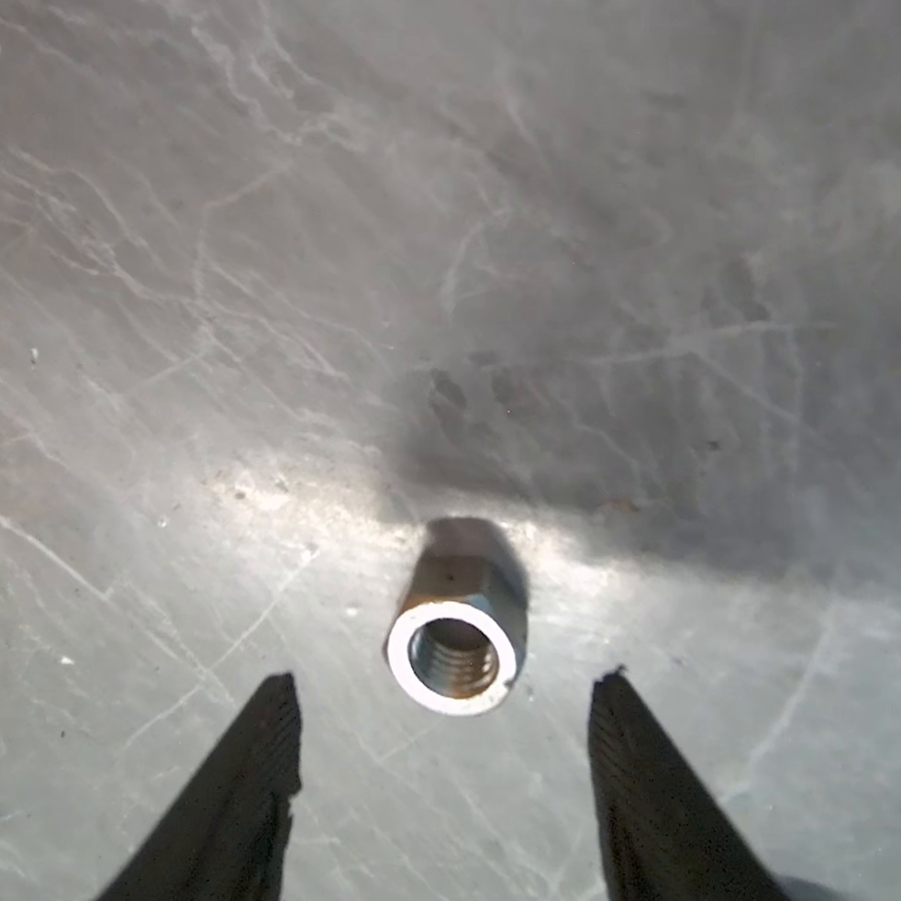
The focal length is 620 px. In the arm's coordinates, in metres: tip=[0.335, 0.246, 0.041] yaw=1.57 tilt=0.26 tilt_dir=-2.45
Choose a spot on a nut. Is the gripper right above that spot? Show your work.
Nut: at (454, 649)
Spot straight below the gripper: (470, 614)
Offset right in the picture ≈ -0.003 m
Offset up in the picture ≈ -0.007 m
Picture right, in the arm's axes = (cos(yaw), sin(yaw)) = (cos(1.57), sin(1.57)) = (0.001, 1.000)
Picture up, in the arm's axes = (-sin(yaw), cos(yaw)) = (-1.000, 0.001)
Move = offset right · picture right + offset up · picture up = -0.003 · (0.001, 1.000) + (-0.007) · (-1.000, 0.001) = (0.007, -0.003) m
New position = tip + move = (0.335, 0.246) + (0.007, -0.003) = (0.342, 0.243) m
Length of the move = √(0.007² + (-0.003)²) = 0.008 m
Lined up (within 0.02 m)? 0.008 < 0.02, so yes
